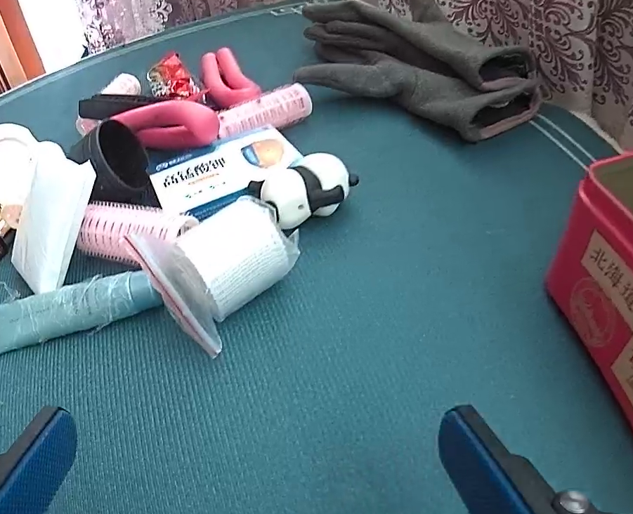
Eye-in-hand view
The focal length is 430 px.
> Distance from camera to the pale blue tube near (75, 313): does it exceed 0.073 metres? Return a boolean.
True
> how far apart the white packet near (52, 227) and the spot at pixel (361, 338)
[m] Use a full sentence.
The vector from the white packet near (52, 227) to the spot at pixel (361, 338) has a length of 0.159 metres.
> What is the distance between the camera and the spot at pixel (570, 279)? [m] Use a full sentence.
The camera sees the spot at pixel (570, 279) at a depth of 0.161 metres.
